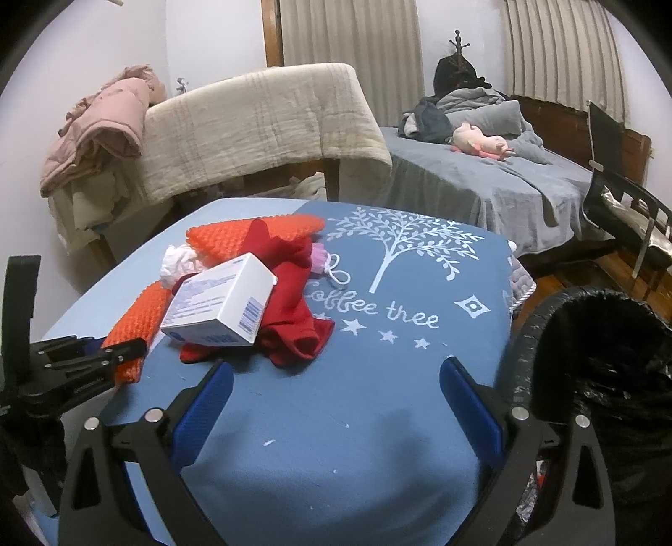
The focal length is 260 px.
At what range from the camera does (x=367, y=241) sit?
1.017 feet

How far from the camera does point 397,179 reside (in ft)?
3.610

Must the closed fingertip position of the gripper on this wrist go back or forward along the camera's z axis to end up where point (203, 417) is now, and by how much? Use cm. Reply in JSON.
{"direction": "back", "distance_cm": 5.2}

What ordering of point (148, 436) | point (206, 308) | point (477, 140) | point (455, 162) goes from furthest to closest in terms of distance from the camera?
point (477, 140) > point (455, 162) > point (206, 308) > point (148, 436)

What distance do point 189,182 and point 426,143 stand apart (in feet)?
4.036

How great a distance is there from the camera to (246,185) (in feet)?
7.176

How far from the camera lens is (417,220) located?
33.8cm

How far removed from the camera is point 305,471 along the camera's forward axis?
12.1 cm

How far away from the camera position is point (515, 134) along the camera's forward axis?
1068 millimetres

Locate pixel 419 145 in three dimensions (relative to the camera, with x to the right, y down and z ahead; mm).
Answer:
(431, -726, 1145)

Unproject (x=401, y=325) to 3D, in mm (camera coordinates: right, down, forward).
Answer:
(53, 32, 203)

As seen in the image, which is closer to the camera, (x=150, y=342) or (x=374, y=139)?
(x=150, y=342)

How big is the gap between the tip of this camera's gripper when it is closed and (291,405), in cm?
5.9

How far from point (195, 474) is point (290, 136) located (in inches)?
26.07

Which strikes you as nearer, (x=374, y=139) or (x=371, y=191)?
(x=374, y=139)

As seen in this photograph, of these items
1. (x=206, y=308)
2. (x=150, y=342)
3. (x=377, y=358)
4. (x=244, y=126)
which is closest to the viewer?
(x=206, y=308)

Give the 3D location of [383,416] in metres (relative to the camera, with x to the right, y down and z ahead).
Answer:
(0.030, 0.081, 0.146)

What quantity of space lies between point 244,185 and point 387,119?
161.0cm

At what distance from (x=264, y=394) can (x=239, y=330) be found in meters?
0.052

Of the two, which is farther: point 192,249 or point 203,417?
point 192,249

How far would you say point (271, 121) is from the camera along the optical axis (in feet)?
1.710

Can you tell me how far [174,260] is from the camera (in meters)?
0.211

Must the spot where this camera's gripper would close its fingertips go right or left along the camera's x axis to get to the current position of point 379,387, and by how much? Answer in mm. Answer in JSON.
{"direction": "right", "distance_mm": 28}

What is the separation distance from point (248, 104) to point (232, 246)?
49.0 centimetres

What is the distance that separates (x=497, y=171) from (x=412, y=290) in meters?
0.819

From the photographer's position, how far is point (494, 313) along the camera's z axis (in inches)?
7.84

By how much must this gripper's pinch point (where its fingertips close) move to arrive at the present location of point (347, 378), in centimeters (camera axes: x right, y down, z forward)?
(0.7, 2.7, 4.1)
